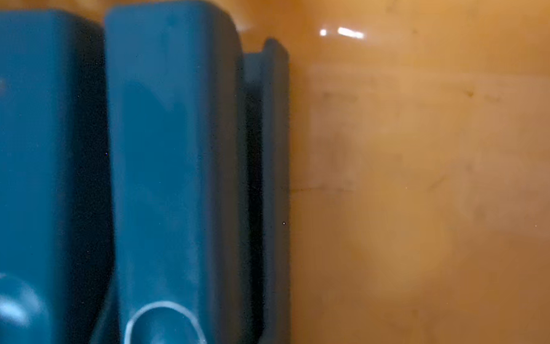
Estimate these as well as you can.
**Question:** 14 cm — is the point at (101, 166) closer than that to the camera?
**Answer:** yes

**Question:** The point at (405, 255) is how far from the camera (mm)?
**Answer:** 94 mm

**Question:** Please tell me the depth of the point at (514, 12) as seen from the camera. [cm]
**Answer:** 8.0 cm

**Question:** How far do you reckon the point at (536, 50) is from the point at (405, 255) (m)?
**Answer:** 0.050 m

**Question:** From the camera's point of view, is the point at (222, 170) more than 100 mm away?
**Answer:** no

